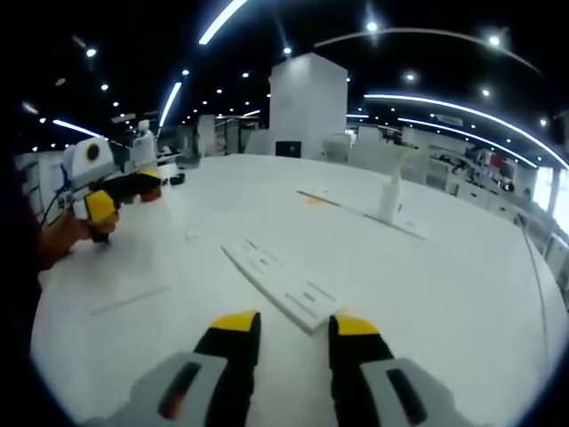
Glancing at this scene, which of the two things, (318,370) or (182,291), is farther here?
(182,291)

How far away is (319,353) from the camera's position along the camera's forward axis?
3.95 inches

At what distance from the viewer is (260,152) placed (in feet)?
5.58

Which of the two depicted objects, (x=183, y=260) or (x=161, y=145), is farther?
(x=161, y=145)

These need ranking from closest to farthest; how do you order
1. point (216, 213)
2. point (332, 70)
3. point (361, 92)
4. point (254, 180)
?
point (216, 213), point (254, 180), point (332, 70), point (361, 92)

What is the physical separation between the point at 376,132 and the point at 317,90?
1.26 metres

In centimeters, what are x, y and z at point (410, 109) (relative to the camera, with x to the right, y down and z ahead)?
(336.9, -334.7, 375.4)

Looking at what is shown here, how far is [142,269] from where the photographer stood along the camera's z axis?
0.16 meters

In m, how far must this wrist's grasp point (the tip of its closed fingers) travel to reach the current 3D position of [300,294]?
0.02

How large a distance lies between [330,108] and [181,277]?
3.36m

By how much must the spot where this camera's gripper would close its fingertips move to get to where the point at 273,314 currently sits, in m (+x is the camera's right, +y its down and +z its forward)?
(-0.025, 0.011, 0.003)

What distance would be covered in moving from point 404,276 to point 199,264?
215 mm

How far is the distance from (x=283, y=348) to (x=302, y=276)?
0.248 feet

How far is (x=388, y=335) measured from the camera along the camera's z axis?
0.11m

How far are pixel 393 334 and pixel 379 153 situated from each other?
114.2 centimetres

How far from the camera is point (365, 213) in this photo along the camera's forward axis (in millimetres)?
309

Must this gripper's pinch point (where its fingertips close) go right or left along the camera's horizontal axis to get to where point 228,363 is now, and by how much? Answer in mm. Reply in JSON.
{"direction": "left", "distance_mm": 38}

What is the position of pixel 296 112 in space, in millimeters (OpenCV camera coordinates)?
(74, -1884, 2661)

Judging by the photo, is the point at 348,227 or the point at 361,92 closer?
the point at 348,227

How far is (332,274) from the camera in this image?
17.2cm

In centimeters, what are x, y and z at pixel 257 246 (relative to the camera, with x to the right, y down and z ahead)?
(-4.0, 2.3, 21.2)

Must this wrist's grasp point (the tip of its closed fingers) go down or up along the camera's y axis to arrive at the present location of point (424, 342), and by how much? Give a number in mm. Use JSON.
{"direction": "down", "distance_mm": 30}

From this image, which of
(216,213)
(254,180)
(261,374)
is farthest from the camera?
(254,180)

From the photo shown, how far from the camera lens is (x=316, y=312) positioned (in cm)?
13.1

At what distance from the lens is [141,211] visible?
32.8 cm

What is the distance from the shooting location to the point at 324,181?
0.52 meters

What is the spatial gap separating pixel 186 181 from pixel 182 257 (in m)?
0.48
